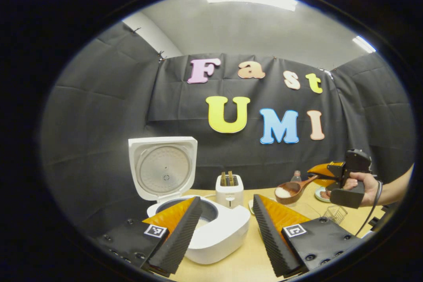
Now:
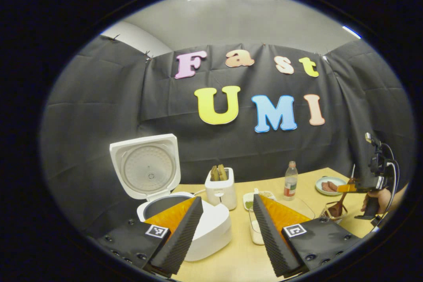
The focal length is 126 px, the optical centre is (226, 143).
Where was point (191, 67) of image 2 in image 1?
[204, 73]
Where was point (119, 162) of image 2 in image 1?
[137, 160]
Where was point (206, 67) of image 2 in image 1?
[218, 75]
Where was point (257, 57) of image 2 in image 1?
[267, 71]
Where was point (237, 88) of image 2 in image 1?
[247, 99]
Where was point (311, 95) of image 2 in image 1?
[314, 111]
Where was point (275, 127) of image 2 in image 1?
[279, 140]
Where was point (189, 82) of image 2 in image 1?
[201, 88]
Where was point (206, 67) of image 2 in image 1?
[219, 75]
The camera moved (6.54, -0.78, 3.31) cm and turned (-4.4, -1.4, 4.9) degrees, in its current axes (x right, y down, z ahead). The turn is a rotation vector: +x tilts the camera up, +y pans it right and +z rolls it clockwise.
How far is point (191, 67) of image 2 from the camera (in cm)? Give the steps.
Match in image 1: (204, 73)
Lens distortion: too large to triangulate
Estimated depth: about 79.5 cm
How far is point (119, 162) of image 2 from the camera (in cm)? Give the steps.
Match in image 1: (137, 160)
Lens distortion: too large to triangulate
Estimated depth: about 24.8 cm
